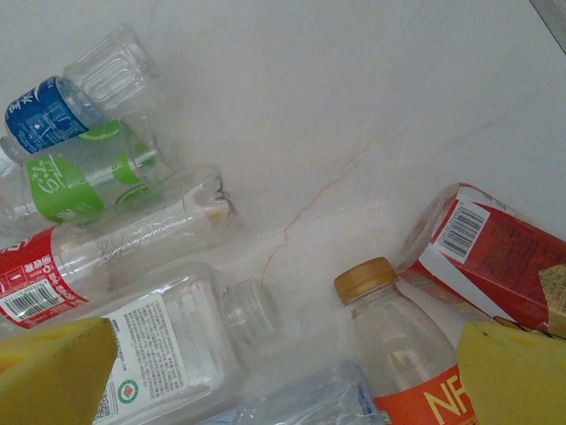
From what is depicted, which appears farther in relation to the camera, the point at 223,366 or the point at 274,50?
the point at 274,50

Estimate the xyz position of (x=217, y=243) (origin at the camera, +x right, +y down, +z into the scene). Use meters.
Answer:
(-0.045, 0.022, 0.246)

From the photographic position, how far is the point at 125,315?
21.7 cm

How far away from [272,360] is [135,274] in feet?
0.374

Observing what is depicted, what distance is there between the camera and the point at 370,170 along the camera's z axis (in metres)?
0.281

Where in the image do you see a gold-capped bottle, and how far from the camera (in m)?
[397,336], 0.209 m

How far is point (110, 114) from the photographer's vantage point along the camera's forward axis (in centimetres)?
26.4

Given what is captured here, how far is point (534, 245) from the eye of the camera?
192 mm

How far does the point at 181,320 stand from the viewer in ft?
0.701

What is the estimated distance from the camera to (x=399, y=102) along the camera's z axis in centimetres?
29.5

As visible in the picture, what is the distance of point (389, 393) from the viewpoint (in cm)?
19.6

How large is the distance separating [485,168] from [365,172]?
9.3 centimetres

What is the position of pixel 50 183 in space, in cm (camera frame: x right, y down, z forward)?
(-16.0, -2.0, 23.9)

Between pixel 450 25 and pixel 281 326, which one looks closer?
pixel 281 326

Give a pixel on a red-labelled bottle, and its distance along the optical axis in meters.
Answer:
(495, 256), 0.192 meters

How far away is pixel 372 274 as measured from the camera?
0.219 metres

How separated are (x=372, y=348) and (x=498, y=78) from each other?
0.248 m

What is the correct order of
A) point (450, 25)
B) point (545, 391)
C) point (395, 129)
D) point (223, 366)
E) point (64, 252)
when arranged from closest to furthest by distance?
point (545, 391) < point (223, 366) < point (64, 252) < point (395, 129) < point (450, 25)

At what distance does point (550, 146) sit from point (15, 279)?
1.307ft
